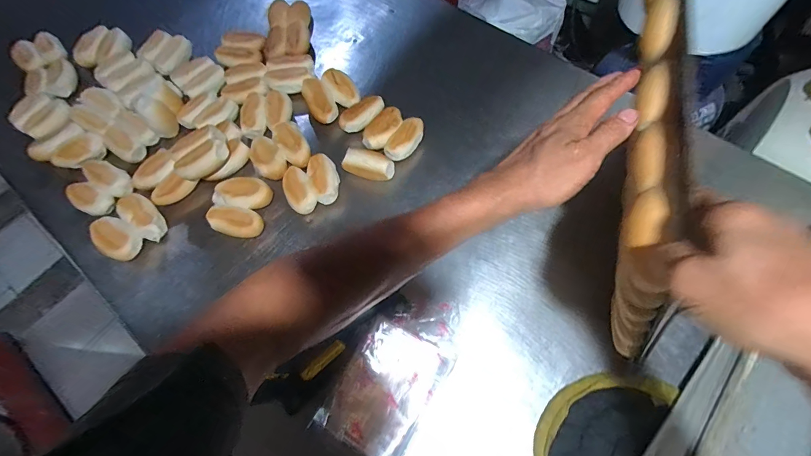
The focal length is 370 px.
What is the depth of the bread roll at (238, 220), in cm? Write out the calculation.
Edge pixels: (205, 216), (264, 227)
True span ≈ 9.4 cm
Span in pixels = √((264 − 205)² + (227 − 216)²) = 60 px
Distance from the camera = focal length × true span ÷ span in pixels = 370 × 9.4 ÷ 60 = 58.0 cm
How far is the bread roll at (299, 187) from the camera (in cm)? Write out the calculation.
Edge pixels: (288, 167), (309, 213)
True span ≈ 8.2 cm
Span in pixels = √((309 − 288)² + (213 − 167)²) = 51 px
Distance from the camera = focal length × true span ÷ span in pixels = 370 × 8.2 ÷ 51 = 59.5 cm
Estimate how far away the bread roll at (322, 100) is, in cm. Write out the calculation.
Edge pixels: (307, 78), (330, 123)
True span ≈ 9.0 cm
Span in pixels = √((330 − 307)² + (123 − 78)²) = 51 px
Distance from the camera = focal length × true span ÷ span in pixels = 370 × 9.0 ÷ 51 = 65.3 cm
